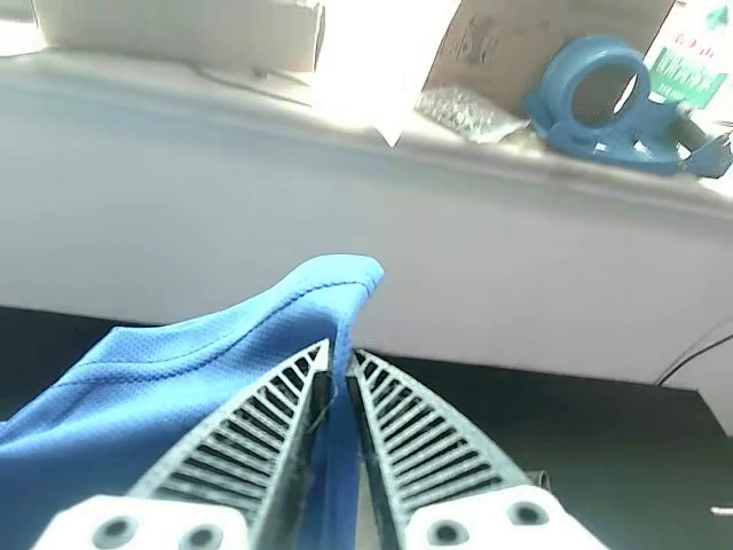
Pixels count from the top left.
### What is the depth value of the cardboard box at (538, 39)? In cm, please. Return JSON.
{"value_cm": 47.0}

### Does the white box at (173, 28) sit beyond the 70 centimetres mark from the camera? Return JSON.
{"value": false}

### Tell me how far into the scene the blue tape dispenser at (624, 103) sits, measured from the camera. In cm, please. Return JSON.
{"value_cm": 49.0}

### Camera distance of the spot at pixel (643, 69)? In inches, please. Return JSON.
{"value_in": 18.3}

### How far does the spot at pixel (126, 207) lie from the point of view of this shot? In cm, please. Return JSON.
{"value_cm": 44.4}

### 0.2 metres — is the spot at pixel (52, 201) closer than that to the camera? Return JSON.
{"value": false}

